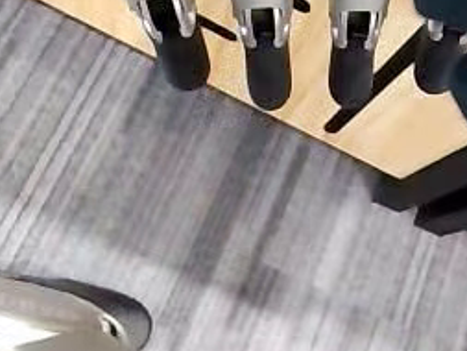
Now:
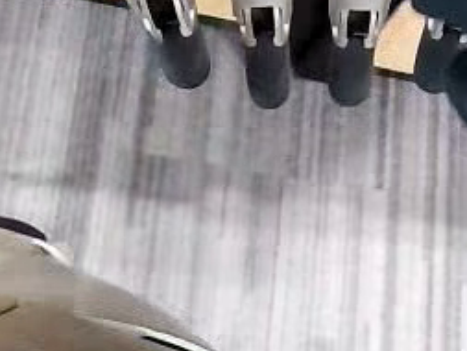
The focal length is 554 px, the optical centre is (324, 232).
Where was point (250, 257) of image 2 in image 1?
out of view
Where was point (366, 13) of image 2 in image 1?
on the gripper
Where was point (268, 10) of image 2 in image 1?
on the gripper
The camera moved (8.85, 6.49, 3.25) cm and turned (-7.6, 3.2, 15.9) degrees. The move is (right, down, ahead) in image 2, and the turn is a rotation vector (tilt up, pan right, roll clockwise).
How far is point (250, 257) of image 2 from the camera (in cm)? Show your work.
Same point in image 1: out of view, so can't triangulate
Estimated depth ≈ 59.5 cm
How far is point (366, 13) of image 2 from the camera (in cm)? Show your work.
Same point in image 1: it moves with the camera, so can't triangulate
Estimated depth ≈ 14.7 cm
